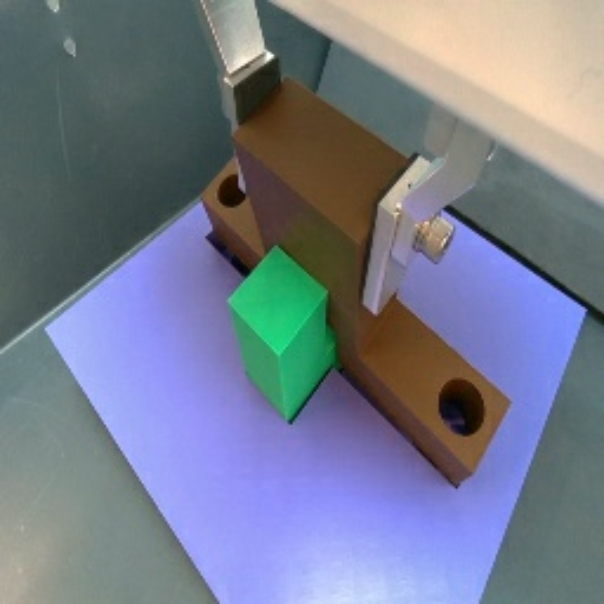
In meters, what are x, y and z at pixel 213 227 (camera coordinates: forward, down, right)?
(0.240, -0.036, -0.053)

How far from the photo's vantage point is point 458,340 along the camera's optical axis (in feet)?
0.70

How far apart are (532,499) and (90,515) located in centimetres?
26.5

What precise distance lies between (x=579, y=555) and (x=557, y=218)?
0.19 m

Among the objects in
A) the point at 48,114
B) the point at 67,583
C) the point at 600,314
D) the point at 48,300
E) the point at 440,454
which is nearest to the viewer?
the point at 440,454

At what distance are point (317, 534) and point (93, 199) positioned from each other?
0.792 ft

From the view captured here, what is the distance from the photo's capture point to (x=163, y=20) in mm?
277

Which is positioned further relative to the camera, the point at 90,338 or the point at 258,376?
the point at 90,338

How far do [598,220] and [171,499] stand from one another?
0.34m

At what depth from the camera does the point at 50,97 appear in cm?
24.1

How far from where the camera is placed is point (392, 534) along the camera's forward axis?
6.41 inches

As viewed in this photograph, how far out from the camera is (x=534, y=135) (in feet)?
0.21

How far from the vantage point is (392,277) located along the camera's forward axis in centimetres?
12.6

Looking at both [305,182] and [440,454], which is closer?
[305,182]

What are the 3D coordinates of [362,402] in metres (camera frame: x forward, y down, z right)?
(0.192, 0.039, 0.035)

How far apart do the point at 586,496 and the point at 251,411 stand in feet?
0.70

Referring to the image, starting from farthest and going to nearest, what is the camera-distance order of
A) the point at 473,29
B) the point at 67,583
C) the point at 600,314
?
the point at 600,314, the point at 67,583, the point at 473,29

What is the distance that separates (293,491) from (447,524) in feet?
0.23

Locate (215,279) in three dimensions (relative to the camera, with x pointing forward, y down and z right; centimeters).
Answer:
(22.7, -1.0, -4.9)

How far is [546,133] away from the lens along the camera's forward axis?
61mm

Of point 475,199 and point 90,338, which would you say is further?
point 475,199

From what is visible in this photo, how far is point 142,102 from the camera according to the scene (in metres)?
0.28

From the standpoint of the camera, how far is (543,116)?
2.39 inches
